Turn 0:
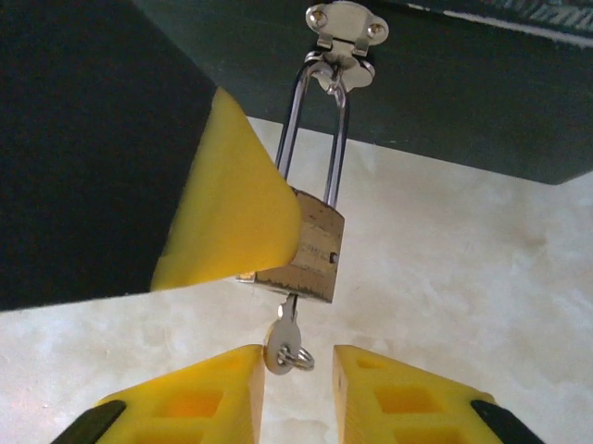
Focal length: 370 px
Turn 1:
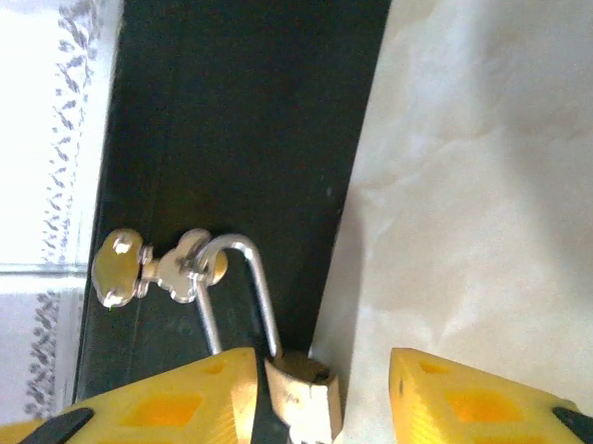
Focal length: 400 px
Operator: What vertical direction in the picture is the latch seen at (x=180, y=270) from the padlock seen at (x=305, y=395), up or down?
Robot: Up
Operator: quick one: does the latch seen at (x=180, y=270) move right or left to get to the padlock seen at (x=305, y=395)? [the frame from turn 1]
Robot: Right
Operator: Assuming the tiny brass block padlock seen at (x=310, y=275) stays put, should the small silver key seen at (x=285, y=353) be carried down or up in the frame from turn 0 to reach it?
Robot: Up
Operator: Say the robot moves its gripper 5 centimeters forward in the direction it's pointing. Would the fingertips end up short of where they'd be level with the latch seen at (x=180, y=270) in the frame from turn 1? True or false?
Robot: False
